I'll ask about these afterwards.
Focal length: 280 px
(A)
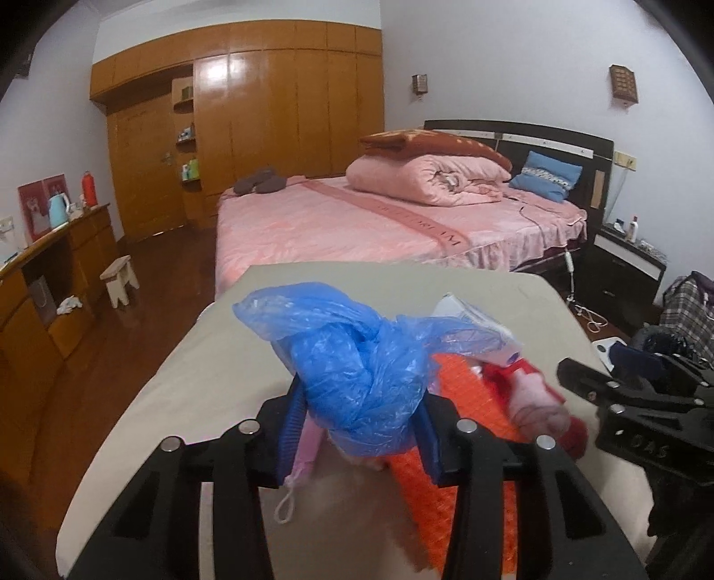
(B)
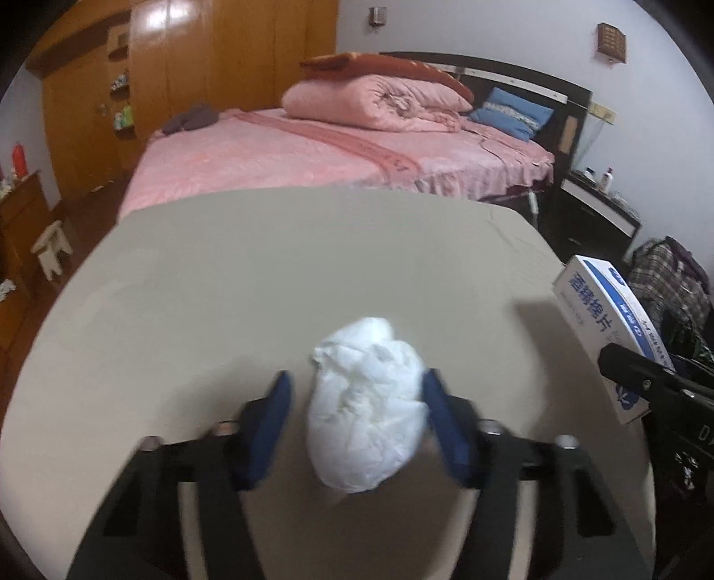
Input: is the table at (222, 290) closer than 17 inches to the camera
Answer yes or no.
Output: Yes
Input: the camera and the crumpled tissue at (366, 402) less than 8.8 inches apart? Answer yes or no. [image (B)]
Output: Yes
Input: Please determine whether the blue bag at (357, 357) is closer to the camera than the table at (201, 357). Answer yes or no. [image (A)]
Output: Yes
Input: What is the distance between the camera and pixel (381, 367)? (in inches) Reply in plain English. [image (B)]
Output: Roughly 4.2 inches.
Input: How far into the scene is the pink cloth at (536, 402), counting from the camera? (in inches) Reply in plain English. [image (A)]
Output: I'd say 6.1 inches.
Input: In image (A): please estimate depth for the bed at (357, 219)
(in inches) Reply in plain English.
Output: The camera is 36.0 inches from the bed at (357, 219).
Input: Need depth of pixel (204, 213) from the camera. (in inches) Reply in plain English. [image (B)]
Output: It's 10.1 inches away.
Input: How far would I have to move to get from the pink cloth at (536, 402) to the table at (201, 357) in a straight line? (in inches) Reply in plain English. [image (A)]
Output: I get 13.3 inches.
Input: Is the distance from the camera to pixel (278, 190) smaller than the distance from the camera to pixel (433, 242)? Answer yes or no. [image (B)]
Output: No
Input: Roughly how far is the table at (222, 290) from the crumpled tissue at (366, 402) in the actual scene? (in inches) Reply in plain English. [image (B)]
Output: The distance is about 5.3 inches.
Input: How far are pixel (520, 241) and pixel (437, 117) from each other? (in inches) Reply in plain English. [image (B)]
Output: About 40.8 inches apart.
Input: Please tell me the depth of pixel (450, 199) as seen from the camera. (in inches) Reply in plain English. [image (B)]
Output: Approximately 12.1 inches.
